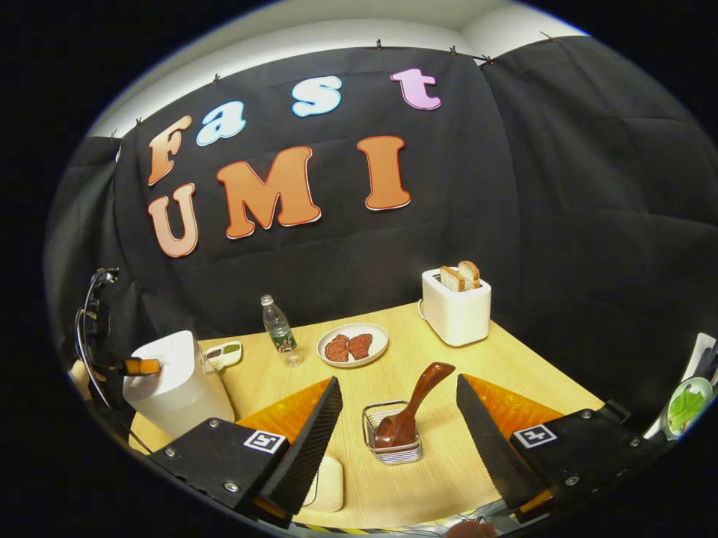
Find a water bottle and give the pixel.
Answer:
[277, 327]

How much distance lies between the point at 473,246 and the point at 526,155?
48.5 centimetres

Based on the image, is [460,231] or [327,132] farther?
[460,231]

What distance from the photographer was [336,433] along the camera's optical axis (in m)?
0.335

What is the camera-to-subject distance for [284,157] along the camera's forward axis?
0.721 metres

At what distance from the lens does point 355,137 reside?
2.362 ft

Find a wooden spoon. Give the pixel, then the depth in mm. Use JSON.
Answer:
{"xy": [411, 407], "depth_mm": 245}

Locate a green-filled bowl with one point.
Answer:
[683,403]

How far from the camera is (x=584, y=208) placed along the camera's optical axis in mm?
468

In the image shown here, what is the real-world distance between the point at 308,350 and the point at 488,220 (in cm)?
82.6

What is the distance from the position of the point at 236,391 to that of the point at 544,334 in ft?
3.519

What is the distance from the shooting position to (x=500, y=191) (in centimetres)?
77.6

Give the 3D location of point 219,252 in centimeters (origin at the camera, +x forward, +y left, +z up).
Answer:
(79.9, 53.8, 7.1)

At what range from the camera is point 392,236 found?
82.4 centimetres

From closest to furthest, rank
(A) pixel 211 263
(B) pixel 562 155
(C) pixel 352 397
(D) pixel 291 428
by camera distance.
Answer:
(D) pixel 291 428, (C) pixel 352 397, (B) pixel 562 155, (A) pixel 211 263

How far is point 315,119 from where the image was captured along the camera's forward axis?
2.266ft

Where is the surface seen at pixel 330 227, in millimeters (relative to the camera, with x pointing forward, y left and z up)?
(803, 101, 161)

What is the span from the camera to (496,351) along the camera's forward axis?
45.4cm

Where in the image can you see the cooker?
(171,384)

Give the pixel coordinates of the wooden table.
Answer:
[437,471]

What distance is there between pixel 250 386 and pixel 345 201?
704 millimetres

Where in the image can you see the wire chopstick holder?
(393, 442)
